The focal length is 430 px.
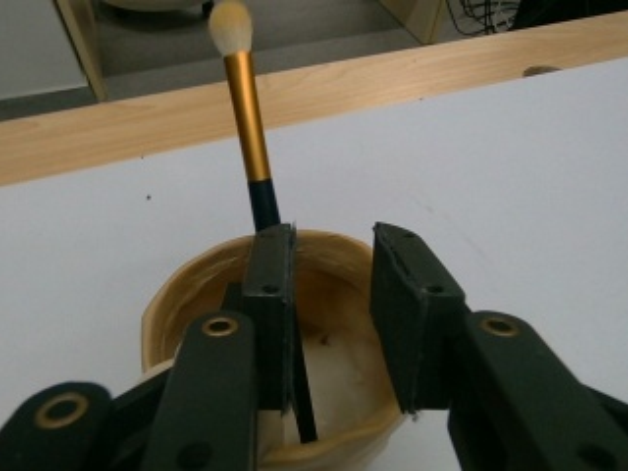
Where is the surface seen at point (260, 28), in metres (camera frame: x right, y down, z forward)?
(-0.207, -0.783, 1.596)

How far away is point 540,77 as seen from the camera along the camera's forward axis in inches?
13.41

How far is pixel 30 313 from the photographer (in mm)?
195

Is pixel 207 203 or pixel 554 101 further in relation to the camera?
pixel 554 101

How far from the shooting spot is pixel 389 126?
11.59 inches

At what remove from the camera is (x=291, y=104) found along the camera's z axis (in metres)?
0.338

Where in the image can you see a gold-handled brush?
(250, 118)

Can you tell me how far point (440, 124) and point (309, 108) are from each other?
0.102m

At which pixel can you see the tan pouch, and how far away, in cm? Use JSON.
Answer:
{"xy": [187, 295], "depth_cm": 12.7}

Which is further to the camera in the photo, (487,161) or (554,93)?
(554,93)

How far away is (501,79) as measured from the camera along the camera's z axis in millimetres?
376

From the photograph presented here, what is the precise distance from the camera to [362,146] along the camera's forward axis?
281 mm

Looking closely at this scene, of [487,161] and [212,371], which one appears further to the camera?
[487,161]

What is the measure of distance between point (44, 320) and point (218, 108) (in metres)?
0.203

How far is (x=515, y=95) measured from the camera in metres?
0.324

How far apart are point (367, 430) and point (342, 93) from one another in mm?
310

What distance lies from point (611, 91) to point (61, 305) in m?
0.397

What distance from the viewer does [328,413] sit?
160 millimetres

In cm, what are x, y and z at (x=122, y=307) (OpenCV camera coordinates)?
(-9.3, 3.5, 20.0)
